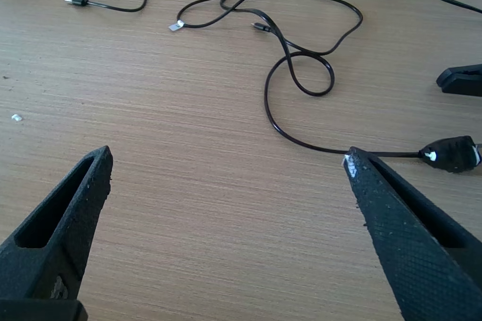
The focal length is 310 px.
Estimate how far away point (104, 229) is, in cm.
25.9
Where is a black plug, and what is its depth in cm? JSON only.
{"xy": [451, 154], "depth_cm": 26.0}
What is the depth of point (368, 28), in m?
0.347
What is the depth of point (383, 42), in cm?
33.6
